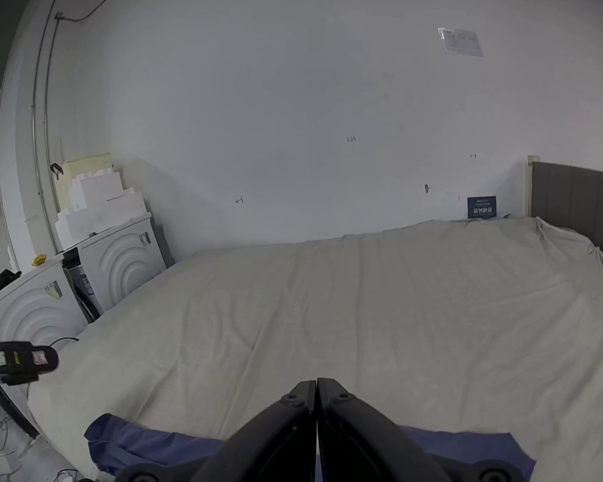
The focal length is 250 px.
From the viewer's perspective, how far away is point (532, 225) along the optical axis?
2.495ft

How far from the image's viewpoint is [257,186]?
1.301 meters

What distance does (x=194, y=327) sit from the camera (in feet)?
2.025

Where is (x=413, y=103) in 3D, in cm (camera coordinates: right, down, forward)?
(52.0, -68.6, 100.7)

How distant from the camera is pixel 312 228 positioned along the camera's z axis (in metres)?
1.301

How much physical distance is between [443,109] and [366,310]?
3.527 ft

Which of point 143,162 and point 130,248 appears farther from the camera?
point 143,162

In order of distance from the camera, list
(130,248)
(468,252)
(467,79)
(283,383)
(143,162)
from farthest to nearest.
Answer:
(143,162), (130,248), (467,79), (468,252), (283,383)

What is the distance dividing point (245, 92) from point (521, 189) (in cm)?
156.3

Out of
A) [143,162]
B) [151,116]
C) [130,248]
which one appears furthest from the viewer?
[143,162]

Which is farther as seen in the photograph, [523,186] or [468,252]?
[523,186]

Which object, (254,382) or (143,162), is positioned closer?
(254,382)

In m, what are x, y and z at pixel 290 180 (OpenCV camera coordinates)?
(-0.060, -0.312, 1.255)

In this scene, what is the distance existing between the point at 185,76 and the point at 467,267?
169.5 centimetres

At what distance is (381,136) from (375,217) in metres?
0.411

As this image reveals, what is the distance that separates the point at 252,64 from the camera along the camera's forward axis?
1.097m

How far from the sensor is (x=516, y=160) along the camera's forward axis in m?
0.931

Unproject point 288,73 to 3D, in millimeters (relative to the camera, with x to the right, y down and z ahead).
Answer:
(-80, -861, 1084)

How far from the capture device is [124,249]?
114.4 centimetres

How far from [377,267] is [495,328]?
41.9cm

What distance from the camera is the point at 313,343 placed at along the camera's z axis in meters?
0.470

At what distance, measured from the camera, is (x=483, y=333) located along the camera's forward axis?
14.35 inches

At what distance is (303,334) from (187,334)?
1.070 feet
